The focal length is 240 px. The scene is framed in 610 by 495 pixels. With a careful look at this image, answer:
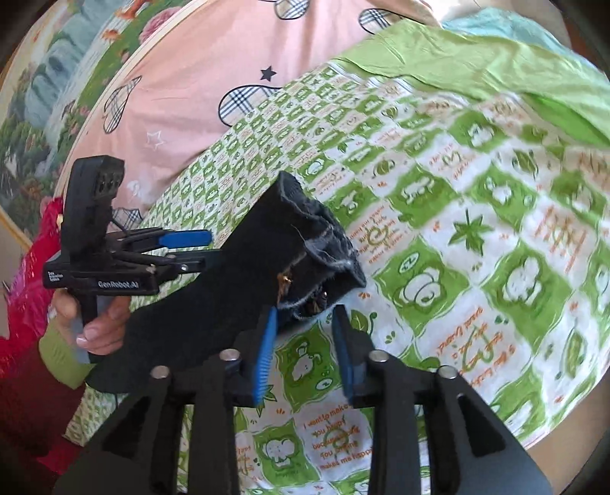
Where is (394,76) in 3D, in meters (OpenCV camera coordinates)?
(0.149, -0.285, 0.283)

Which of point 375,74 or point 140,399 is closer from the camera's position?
point 140,399

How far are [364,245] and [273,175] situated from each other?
8.80 inches

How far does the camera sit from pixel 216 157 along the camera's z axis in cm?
52.1

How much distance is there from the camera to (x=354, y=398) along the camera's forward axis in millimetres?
64

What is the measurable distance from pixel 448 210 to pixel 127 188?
0.792 metres

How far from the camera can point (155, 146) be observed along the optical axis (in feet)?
1.707

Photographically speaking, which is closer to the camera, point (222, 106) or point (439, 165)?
point (439, 165)

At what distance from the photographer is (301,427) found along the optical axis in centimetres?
10.5

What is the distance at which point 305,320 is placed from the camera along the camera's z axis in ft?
0.482

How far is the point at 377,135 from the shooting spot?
0.728 ft

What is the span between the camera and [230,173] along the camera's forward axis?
1.533 feet

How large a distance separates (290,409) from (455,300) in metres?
0.109

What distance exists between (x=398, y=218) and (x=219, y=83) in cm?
60.8

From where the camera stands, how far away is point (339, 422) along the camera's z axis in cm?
9.5

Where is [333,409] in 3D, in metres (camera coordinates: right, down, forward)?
(0.016, 0.082, 0.101)

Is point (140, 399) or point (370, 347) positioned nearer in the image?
point (140, 399)
